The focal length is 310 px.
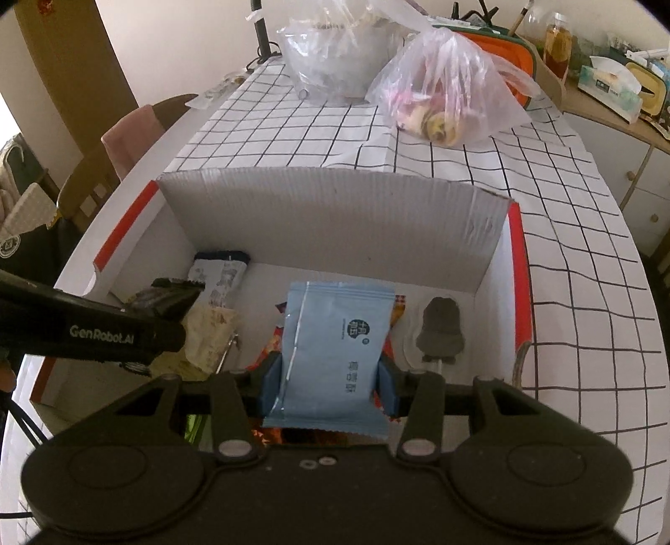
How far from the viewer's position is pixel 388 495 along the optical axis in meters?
0.04

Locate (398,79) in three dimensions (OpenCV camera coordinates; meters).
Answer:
(0.091, -0.274, 0.345)

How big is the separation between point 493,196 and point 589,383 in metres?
0.18

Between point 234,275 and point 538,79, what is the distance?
0.69 metres

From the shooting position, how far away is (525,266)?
0.14 metres

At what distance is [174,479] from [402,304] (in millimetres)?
210

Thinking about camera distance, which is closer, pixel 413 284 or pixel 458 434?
pixel 458 434

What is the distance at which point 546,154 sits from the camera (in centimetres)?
33.8

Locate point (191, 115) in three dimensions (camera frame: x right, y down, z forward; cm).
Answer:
(-29.2, -35.9, 54.1)

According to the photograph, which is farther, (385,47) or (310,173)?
(385,47)

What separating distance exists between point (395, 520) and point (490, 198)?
0.574 ft

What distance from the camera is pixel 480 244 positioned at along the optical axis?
0.19 m

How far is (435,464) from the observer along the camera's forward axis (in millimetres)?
52

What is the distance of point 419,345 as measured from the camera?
0.22 metres

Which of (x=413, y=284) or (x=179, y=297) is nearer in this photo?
(x=179, y=297)

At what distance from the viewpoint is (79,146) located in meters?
1.38

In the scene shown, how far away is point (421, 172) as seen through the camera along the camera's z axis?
13.14 inches
